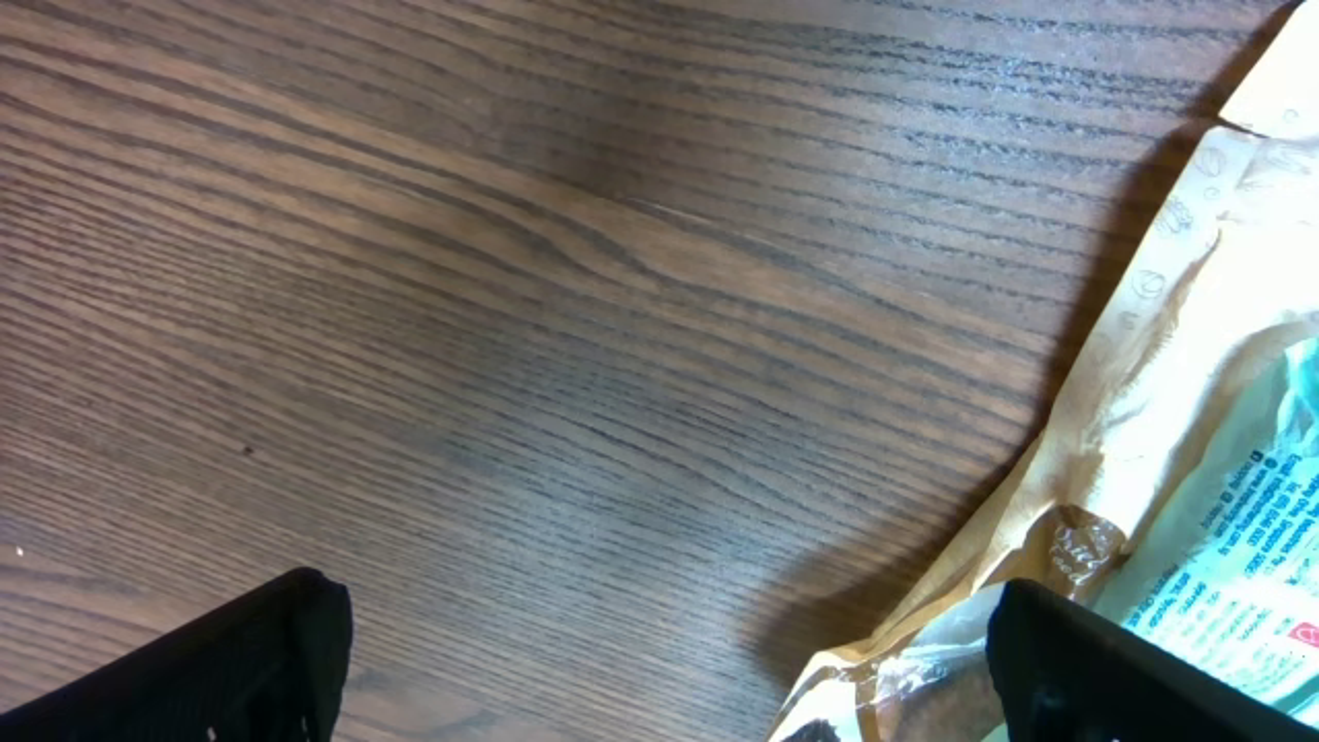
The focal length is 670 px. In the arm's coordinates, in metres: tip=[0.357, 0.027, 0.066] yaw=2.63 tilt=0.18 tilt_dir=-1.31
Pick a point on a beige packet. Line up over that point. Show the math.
Beige packet: at (1216, 297)
Where the gripper would land: (696, 415)
Gap right in the image: about 0.100 m
Gap up in the image: about 0.037 m
Image right, in the arm's axes = (cos(yaw), sin(yaw)) = (cos(2.63), sin(2.63)) = (-0.872, 0.490)
Image up, in the arm's axes = (-sin(yaw), cos(yaw)) = (-0.490, -0.872)
Move = gap right * image right + gap up * image up = 0.100 * (-0.872, 0.490) + 0.037 * (-0.490, -0.872) = (-0.105, 0.017) m
Goal = tip + move = (0.357, 0.027) + (-0.105, 0.017) = (0.252, 0.044) m
Distance to move = sqrt((-0.105)^2 + 0.017^2) = 0.106 m
Lined up already (within 0.02 m)? 0.106 >= 0.02, so no
